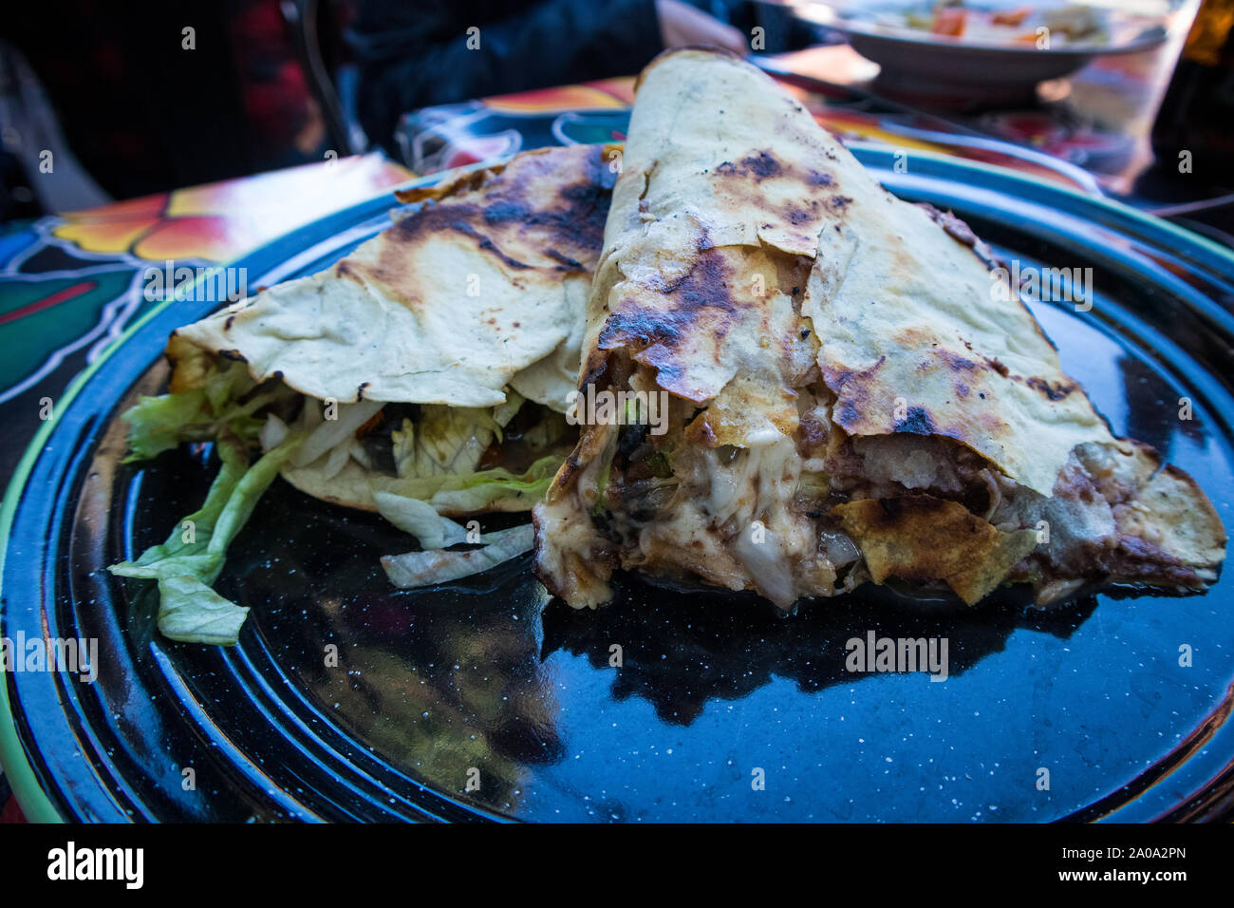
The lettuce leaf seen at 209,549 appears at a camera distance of 9.3 inches.
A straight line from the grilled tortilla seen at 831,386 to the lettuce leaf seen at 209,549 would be 5.6 inches long.
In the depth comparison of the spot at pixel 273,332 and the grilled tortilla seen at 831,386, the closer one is the grilled tortilla seen at 831,386.
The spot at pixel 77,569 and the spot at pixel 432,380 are 3.4 inches apart.
